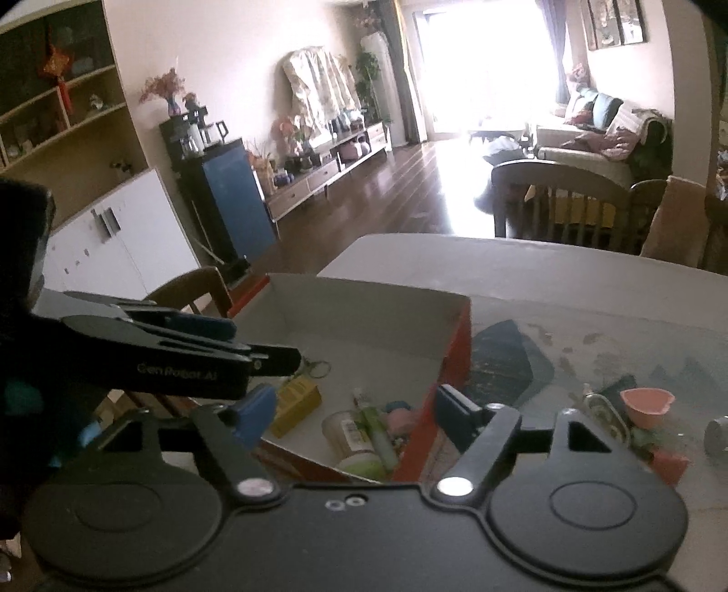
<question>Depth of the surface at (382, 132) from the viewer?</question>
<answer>3.96 m from the camera.</answer>
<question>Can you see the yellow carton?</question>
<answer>yes</answer>
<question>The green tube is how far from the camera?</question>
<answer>Close to 0.32 m.</answer>
